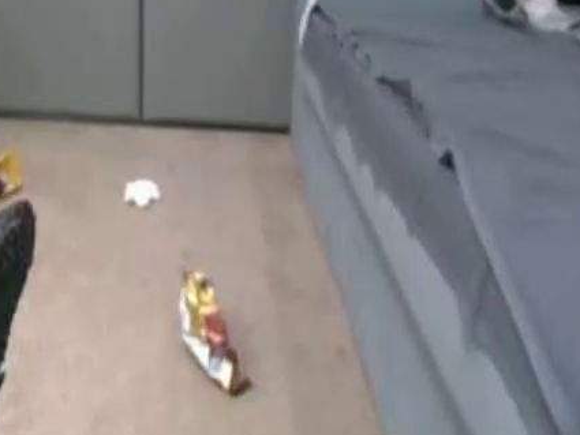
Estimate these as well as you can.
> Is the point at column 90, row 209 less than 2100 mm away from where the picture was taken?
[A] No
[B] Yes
[B]
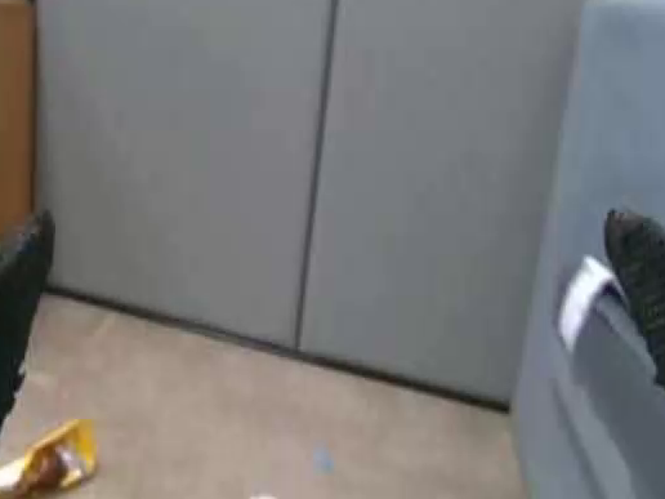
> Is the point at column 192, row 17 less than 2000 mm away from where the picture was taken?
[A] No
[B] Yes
[B]
